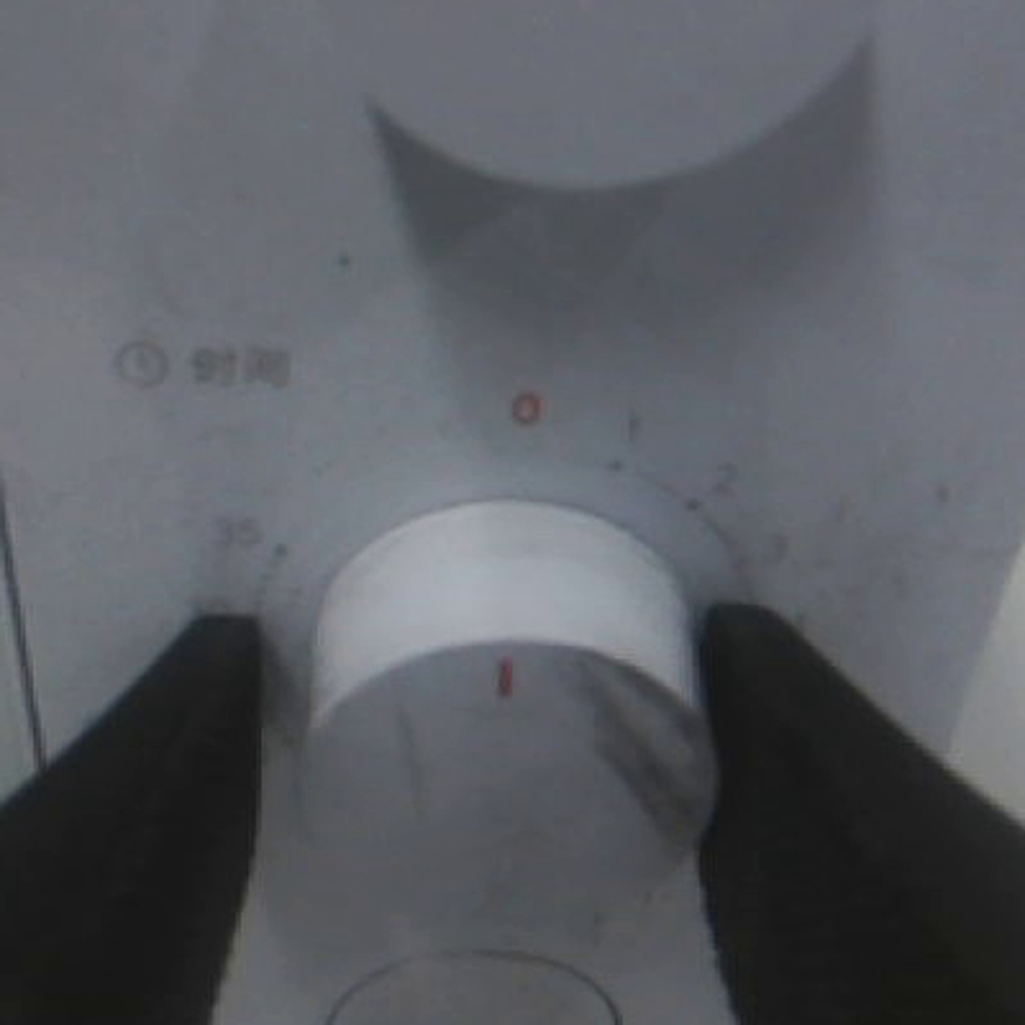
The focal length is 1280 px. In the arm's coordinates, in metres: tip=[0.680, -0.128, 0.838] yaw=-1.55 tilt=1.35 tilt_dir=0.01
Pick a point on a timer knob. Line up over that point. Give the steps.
Timer knob: at (506, 690)
Where the gripper would land: (473, 705)
Gap right in the image ≈ 0.002 m
Gap up in the image ≈ -0.010 m
Image right, in the arm's axes = (cos(yaw), sin(yaw)) = (cos(-1.55), sin(-1.55)) = (0.021, -1.000)
Image up, in the arm's axes = (-sin(yaw), cos(yaw)) = (1.000, 0.021)
Move = gap right × image right + gap up × image up = 0.002 × (0.021, -1.000) + (-0.010) × (1.000, 0.021) = (-0.010, -0.002) m
New position = tip + move = (0.680, -0.128) + (-0.010, -0.002) = (0.670, -0.130) m
Length of the move = √((-0.010)² + (-0.002)²) = 0.010 m
Already lined up (within 0.02 m)? 0.010 < 0.02, so yes
